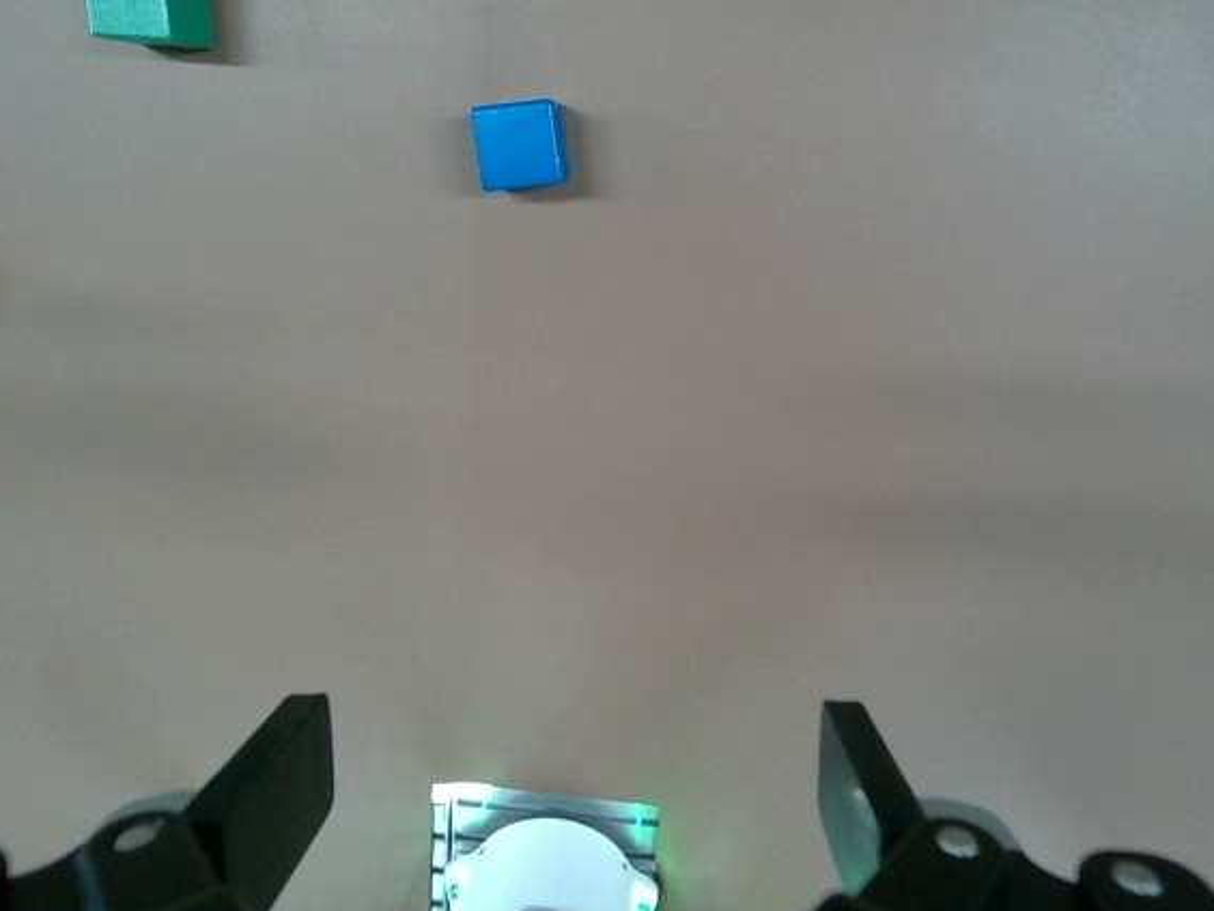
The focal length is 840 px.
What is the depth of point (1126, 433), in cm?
59.4
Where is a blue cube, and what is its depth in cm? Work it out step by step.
Pixel: (521, 143)
Edge pixels: (478, 150), (565, 140)
Span in the image = √((565 - 478)² + (150 - 140)²) = 88 px
Actual span ≈ 5.3 cm
Distance = focal length × actual span / span in the image = 840 × 5.3 / 88 = 50.6 cm
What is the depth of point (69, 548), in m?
0.65
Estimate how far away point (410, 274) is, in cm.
57.6
